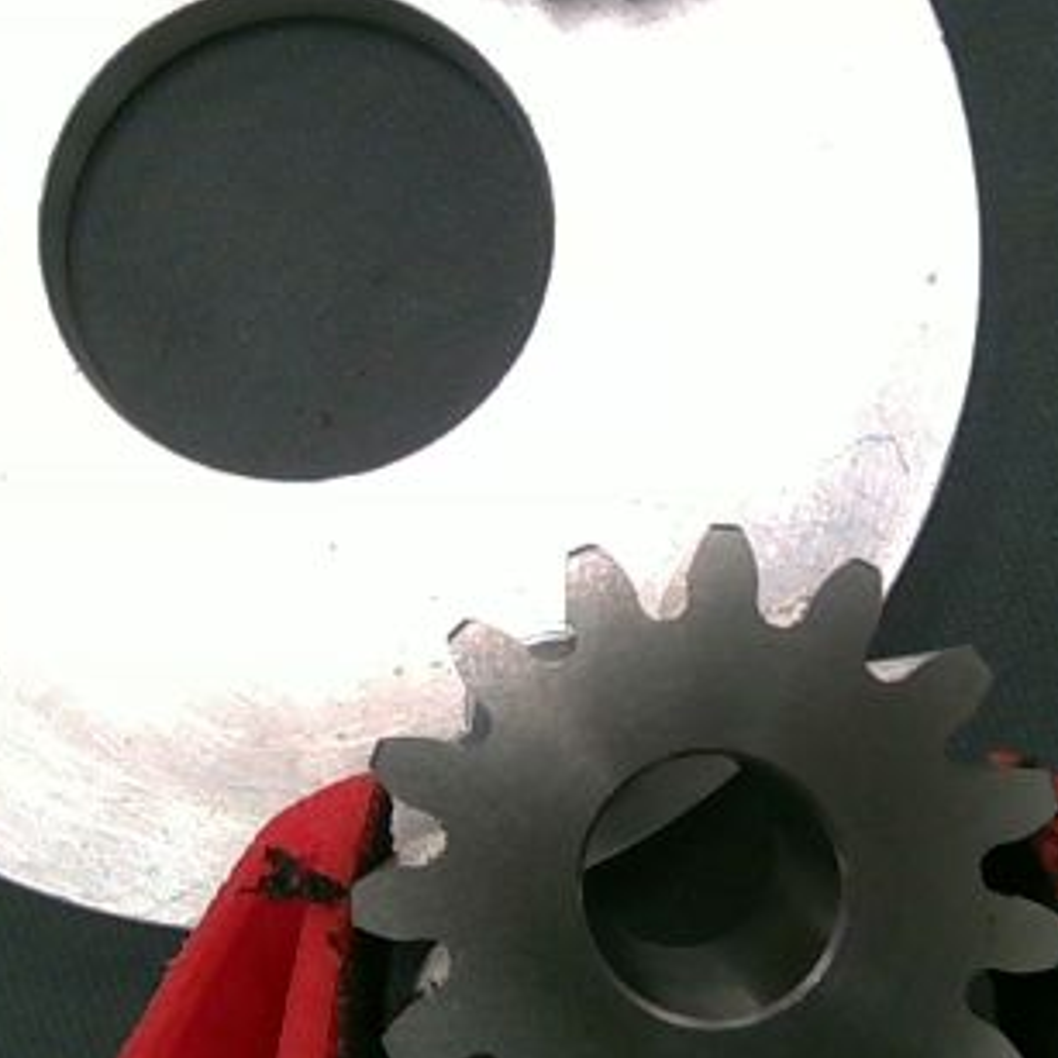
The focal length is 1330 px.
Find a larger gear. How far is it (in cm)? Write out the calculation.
Pixel: (753, 1039)
Edge pixels: (372, 931), (979, 876)
Size in pixels = sqrt((979 - 372)^2 + (931 - 876)^2) = 609 px
Actual size: about 3.5 cm
Depth = focal length * actual size / size in pixels = 1330 * 3.5 / 609 = 7.6 cm
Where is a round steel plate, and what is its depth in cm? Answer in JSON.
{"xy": [80, 649], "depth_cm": 13.0}
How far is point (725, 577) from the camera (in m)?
0.08
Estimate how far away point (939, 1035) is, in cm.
7.6
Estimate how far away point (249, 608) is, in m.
0.13
